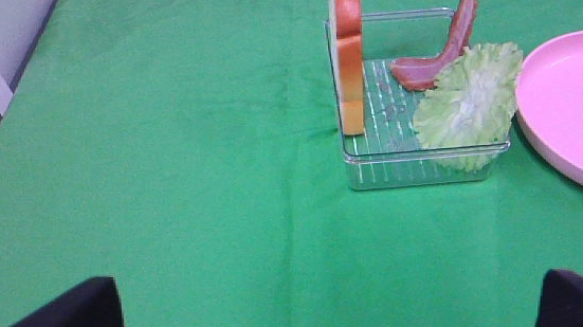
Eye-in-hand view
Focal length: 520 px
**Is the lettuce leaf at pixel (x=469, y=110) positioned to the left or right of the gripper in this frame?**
right

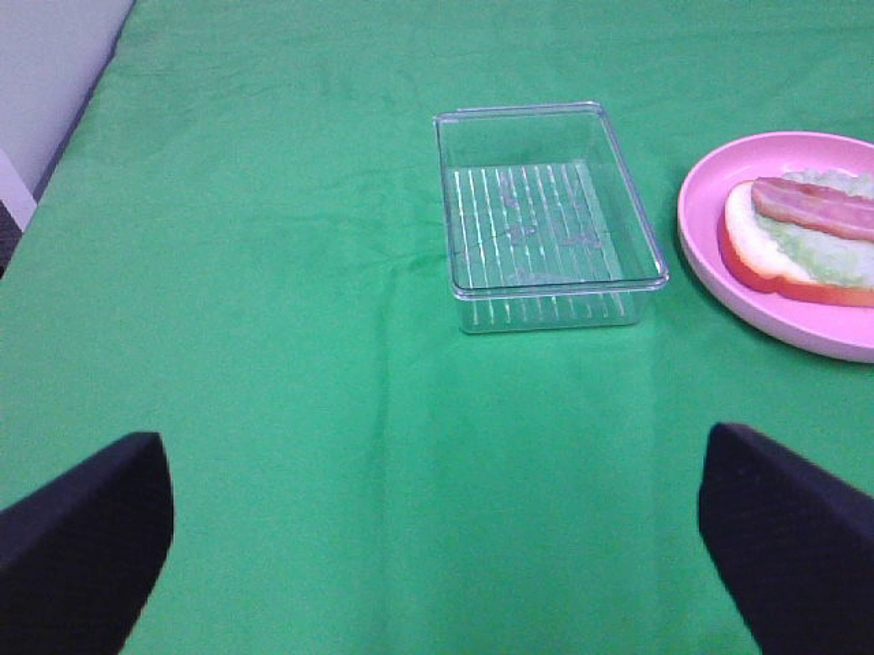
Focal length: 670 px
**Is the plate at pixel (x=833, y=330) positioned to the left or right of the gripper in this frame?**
right

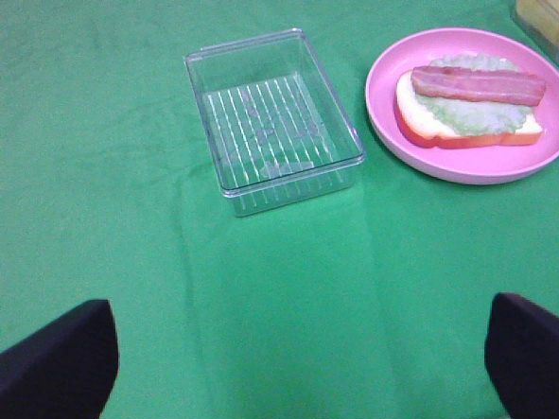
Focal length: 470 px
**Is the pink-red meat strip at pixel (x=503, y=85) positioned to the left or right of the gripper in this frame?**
right

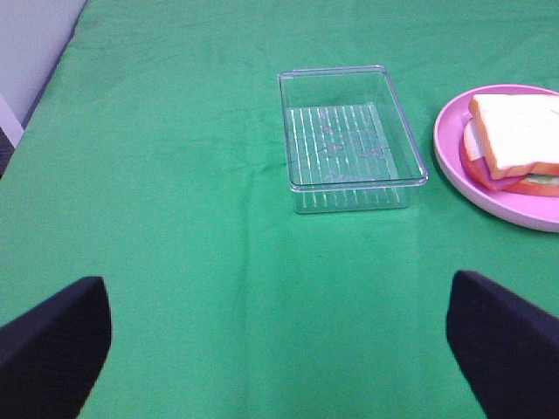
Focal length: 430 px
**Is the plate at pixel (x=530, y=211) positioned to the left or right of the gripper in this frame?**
right

